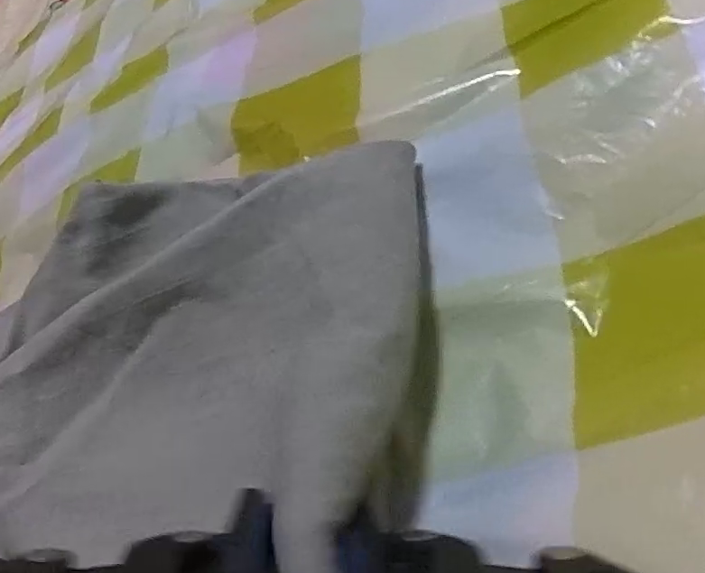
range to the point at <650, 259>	15 centimeters
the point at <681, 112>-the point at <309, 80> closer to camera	the point at <681, 112>
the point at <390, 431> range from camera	15 centimeters
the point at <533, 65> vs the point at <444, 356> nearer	the point at <444, 356>
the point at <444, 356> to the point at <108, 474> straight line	10 centimeters
